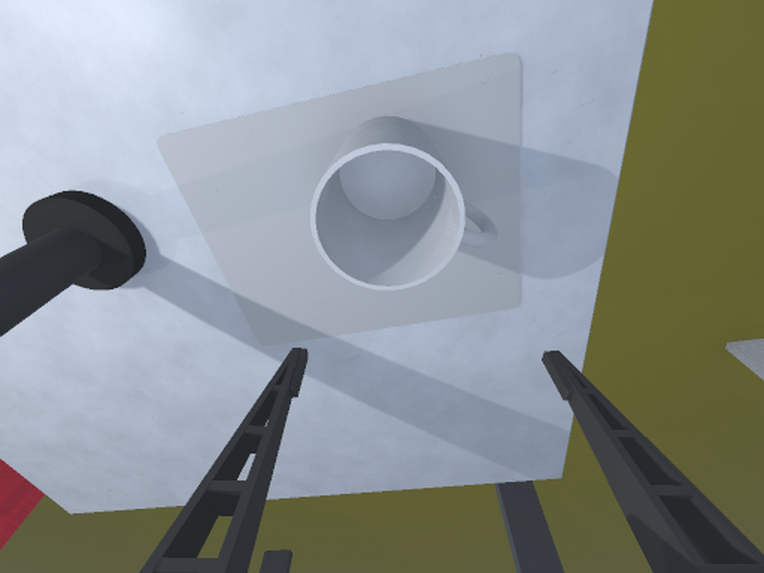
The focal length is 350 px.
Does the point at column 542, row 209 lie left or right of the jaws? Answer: right
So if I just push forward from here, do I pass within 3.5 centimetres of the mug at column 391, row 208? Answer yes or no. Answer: yes
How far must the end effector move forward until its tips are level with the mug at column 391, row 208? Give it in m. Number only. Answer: 0.196
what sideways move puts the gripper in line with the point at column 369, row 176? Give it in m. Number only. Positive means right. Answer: -0.027
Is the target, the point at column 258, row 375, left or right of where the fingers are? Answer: left
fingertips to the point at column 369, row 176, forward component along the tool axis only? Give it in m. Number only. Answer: 0.196
